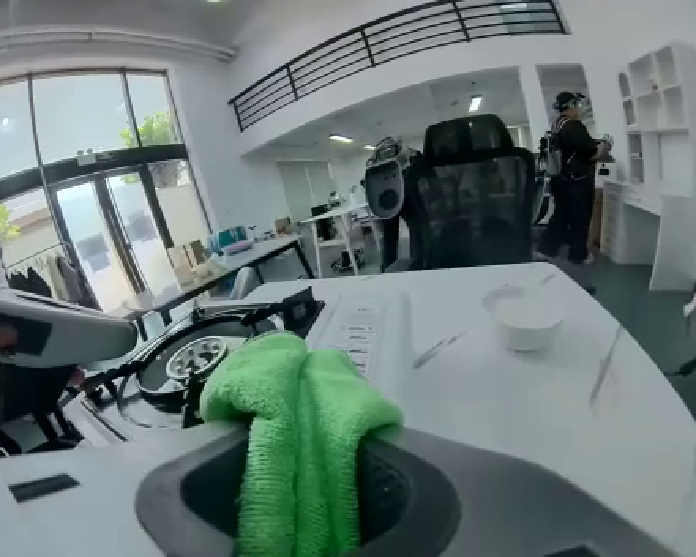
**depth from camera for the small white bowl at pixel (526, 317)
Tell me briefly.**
Roughly 0.28 m.

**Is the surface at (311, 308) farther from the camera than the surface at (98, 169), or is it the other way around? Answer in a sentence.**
The surface at (98, 169) is further away.

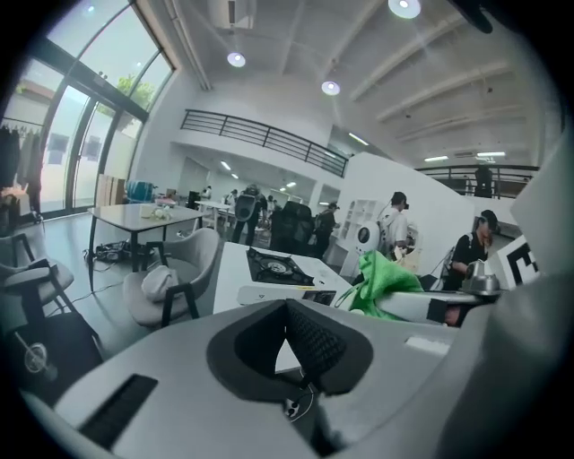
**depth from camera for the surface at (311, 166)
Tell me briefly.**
Roughly 4.20 m.

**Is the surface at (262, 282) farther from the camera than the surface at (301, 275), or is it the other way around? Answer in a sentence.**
The surface at (301, 275) is further away.

